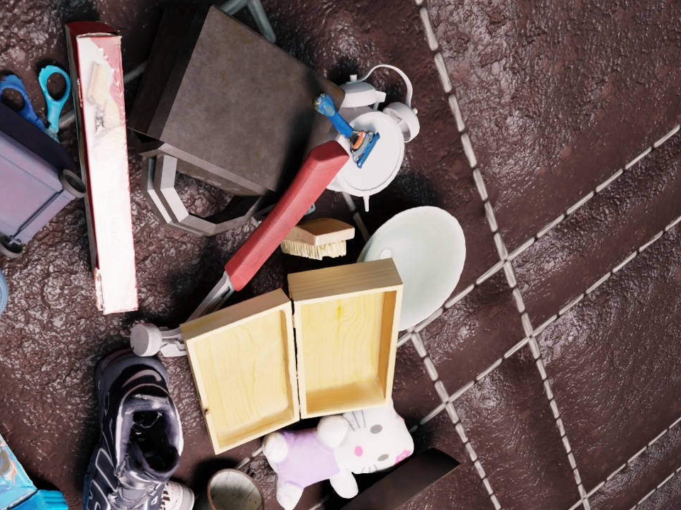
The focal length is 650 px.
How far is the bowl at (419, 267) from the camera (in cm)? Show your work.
Endpoints: (358, 262), (444, 210)
Actual size ≈ 12.9 cm
Apparent size = sqrt((444 - 358)^2 + (262 - 210)^2) = 100 px
Distance from the camera = focal length * actual size / apparent size = 650 * 12.9 / 100 = 83.8 cm
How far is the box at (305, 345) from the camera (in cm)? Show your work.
Endpoints: (191, 371), (401, 309)
Actual size ≈ 26.6 cm
Apparent size = sqrt((401 - 191)^2 + (371 - 309)^2) = 219 px
Distance from the camera = focal length * actual size / apparent size = 650 * 26.6 / 219 = 78.9 cm
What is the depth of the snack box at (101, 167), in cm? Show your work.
Endpoints: (92, 22), (112, 313)
Actual size ≈ 28.1 cm
Apparent size = sqrt((112 - 92)^2 + (313 - 22)^2) = 292 px
Distance from the camera = focal length * actual size / apparent size = 650 * 28.1 / 292 = 62.6 cm
